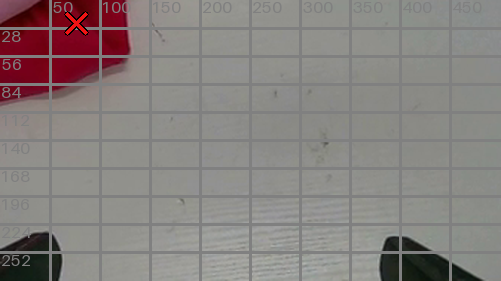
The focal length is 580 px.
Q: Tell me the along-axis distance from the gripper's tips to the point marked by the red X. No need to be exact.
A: 22cm or so.
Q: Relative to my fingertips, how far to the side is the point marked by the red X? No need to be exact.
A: 10cm to the left.
